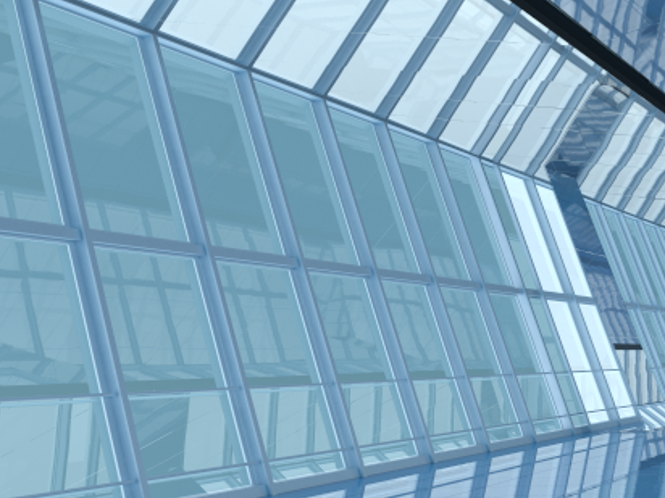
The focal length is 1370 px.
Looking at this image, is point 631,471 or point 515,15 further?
point 631,471

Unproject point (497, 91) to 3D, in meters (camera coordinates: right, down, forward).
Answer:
(1.80, -1.71, 14.80)

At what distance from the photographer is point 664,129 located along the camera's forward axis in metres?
16.1

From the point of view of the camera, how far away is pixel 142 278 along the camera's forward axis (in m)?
40.9

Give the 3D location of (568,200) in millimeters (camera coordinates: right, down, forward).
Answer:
(4071, -839, 23669)

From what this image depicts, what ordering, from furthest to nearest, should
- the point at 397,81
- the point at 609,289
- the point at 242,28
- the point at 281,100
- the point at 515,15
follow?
the point at 281,100, the point at 609,289, the point at 397,81, the point at 242,28, the point at 515,15

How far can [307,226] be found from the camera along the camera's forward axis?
38644mm

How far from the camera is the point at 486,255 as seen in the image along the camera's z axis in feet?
132

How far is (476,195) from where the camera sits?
137 ft

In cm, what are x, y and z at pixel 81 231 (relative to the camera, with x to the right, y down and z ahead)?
(-207, -19, 1179)

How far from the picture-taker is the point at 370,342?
3673cm

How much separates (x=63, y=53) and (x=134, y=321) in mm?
10113

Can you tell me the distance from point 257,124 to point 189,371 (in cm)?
2407

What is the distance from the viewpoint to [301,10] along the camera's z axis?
37.9 ft

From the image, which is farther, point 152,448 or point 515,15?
point 152,448

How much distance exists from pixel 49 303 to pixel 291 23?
32.0 meters

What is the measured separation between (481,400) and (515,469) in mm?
22563

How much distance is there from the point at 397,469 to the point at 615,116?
4578mm

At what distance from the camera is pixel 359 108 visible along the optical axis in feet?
60.4

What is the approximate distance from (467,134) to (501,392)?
18821mm

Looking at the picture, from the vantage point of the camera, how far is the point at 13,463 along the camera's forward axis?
4312 cm

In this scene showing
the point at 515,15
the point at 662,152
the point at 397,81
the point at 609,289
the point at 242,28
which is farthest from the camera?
the point at 609,289

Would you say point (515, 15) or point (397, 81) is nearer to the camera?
point (515, 15)
